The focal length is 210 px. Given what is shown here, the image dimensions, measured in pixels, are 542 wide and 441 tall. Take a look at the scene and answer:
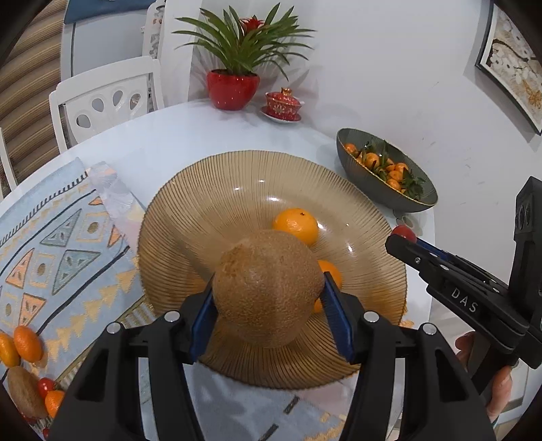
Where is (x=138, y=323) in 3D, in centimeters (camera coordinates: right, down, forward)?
(-12.5, 9.3, 15.1)

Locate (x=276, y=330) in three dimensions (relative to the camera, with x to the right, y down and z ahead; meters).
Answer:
(0.002, 0.047, 0.083)

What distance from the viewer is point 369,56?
0.36 m

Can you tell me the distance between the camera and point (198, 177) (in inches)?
8.93

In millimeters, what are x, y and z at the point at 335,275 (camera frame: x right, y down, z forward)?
(63, 50, 194)

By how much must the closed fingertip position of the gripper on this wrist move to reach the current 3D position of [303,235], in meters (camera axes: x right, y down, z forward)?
(0.036, -0.022, 0.104)

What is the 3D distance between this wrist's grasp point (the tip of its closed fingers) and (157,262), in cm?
10.1

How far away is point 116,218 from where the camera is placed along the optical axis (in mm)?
213

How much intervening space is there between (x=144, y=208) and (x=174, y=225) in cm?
9.1

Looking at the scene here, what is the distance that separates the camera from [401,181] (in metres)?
0.41

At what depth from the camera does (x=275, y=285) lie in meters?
0.08

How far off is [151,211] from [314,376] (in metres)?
0.20

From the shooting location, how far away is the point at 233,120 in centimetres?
50.1

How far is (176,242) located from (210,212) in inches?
2.35

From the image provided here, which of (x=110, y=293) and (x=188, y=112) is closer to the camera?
(x=110, y=293)

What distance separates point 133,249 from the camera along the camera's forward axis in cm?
19.6

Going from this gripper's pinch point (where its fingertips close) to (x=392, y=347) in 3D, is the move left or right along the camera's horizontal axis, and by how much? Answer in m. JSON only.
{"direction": "right", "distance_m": 0.042}

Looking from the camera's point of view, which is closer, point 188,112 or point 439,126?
point 439,126

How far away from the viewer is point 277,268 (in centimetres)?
8.7

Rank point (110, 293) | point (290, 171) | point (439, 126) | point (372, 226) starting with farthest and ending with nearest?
point (439, 126)
point (290, 171)
point (372, 226)
point (110, 293)

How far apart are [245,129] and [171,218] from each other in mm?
362

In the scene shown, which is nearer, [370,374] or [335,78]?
[370,374]

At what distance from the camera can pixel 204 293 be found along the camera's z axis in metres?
0.09

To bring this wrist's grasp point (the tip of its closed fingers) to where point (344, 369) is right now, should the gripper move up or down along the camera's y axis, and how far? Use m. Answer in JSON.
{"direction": "down", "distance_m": 0.076}

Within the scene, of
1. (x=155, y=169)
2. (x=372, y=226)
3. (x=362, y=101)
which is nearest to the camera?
(x=372, y=226)

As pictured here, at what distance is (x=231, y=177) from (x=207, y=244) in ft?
0.29

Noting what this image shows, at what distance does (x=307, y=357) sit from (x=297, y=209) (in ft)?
0.54
